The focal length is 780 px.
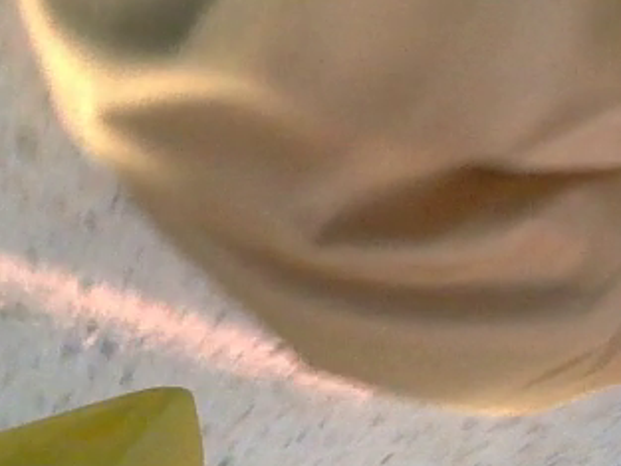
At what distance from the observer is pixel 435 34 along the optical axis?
0.125m

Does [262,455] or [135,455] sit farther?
[262,455]

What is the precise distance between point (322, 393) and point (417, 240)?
0.064 meters

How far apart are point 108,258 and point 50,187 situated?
20mm

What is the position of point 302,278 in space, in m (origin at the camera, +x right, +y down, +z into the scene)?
(-0.001, 0.009, 0.167)

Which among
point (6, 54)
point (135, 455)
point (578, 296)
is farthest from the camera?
point (578, 296)

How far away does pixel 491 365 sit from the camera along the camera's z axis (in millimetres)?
184

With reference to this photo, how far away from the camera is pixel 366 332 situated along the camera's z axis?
175 millimetres

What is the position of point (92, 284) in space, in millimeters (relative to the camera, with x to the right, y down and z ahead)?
(-47, 11, 180)

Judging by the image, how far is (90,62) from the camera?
0.136 meters

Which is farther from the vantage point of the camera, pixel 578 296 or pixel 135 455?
pixel 578 296

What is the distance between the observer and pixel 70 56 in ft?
0.451

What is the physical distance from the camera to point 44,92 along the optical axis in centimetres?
15.9

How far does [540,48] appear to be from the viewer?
125 mm

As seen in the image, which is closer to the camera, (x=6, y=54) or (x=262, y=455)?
(x=6, y=54)

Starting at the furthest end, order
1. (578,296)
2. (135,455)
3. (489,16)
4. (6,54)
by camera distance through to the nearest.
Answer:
(578,296)
(6,54)
(489,16)
(135,455)

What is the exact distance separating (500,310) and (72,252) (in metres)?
0.095

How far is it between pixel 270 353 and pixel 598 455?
12.4 centimetres

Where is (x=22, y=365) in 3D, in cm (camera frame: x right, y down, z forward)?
(-6.3, 2.9, 18.4)

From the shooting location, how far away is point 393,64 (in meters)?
0.129

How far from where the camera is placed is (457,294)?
0.175 metres

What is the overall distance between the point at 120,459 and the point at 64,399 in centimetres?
11.9

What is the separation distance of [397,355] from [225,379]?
46 millimetres
